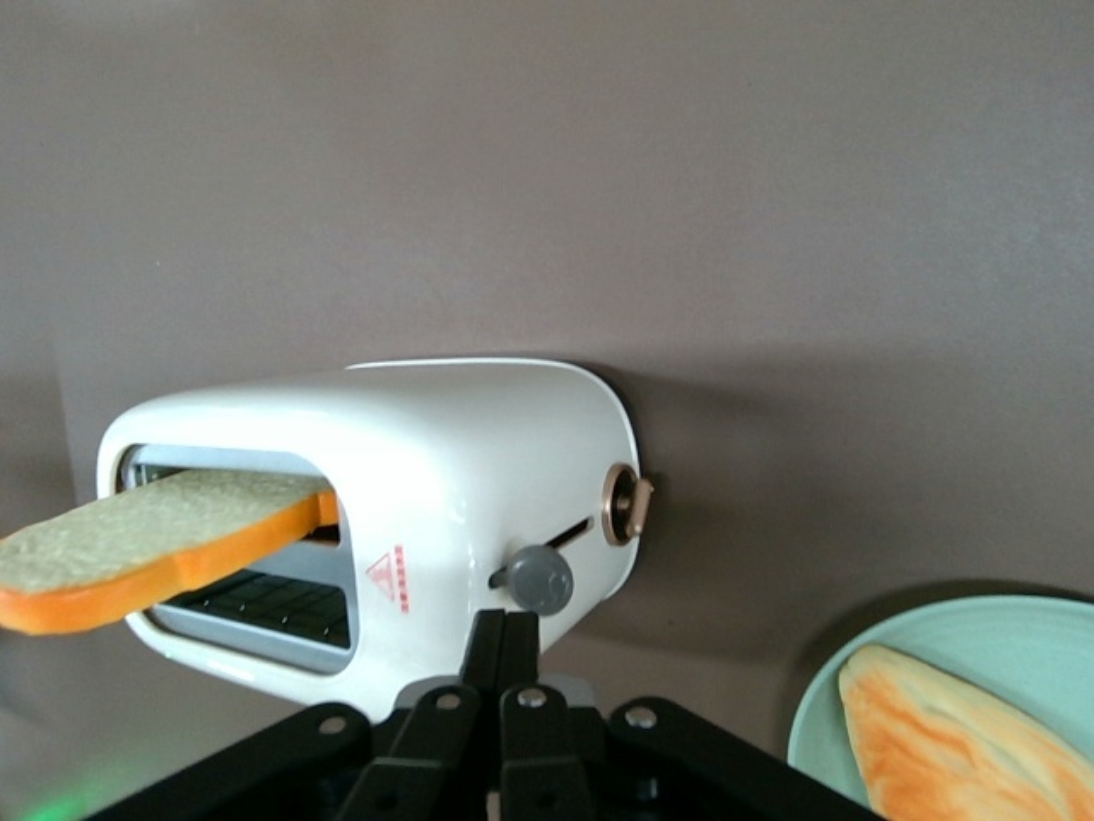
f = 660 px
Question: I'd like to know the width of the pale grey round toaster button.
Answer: Around 2.3 centimetres

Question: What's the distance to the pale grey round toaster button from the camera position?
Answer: Around 21.6 centimetres

